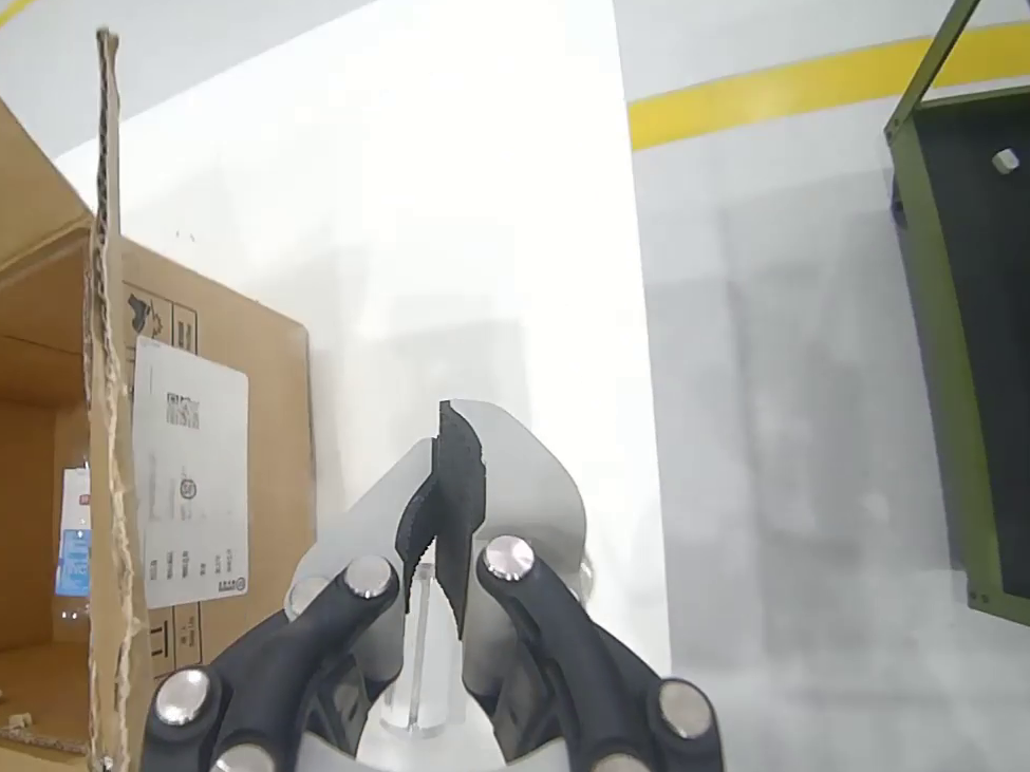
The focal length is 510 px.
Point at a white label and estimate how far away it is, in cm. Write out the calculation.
Location: (189, 401)
Edges: (190, 352), (191, 601)
Apparent size = √((191 − 190)² + (601 − 352)²) = 249 px
Real size ≈ 12.8 cm
Distance from the camera = focal length × real size / apparent size = 510 × 12.8 / 249 = 26.2 cm
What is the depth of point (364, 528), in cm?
10.1
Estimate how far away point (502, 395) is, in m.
0.310
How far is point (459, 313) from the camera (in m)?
0.326
